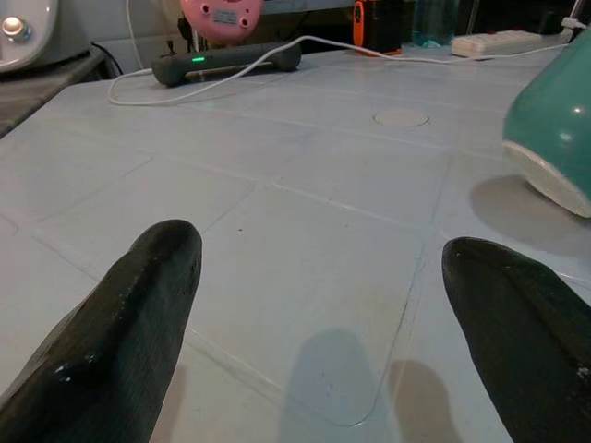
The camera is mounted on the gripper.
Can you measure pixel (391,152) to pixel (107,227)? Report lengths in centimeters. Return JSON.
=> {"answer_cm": 20}
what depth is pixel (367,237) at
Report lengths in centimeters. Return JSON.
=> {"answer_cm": 20}
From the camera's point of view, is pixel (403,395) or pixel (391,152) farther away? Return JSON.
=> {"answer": "pixel (391,152)"}
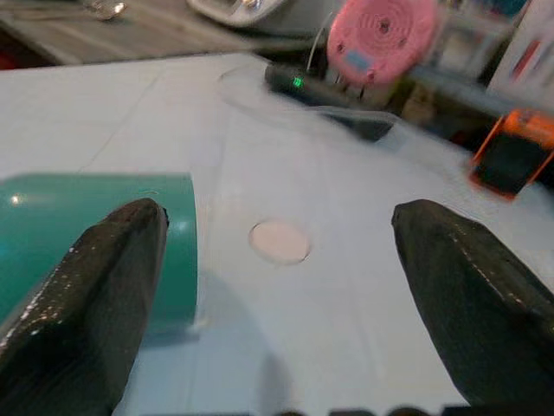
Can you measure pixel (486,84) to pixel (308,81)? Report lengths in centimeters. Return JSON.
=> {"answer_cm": 25}
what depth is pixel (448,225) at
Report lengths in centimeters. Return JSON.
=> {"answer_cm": 8}
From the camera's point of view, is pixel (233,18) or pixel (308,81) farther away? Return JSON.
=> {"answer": "pixel (233,18)"}
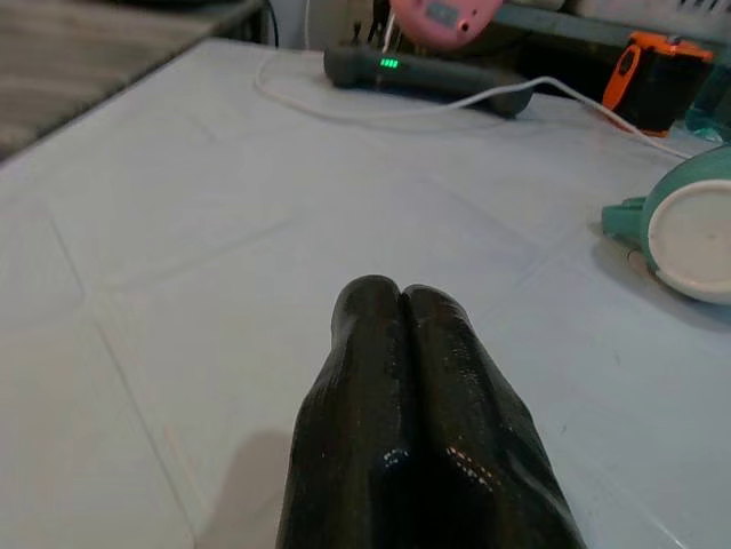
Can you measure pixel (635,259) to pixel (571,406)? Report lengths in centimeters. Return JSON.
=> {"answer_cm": 14}
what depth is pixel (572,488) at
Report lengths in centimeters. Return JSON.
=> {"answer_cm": 15}
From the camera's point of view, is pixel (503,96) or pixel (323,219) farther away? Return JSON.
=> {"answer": "pixel (503,96)"}
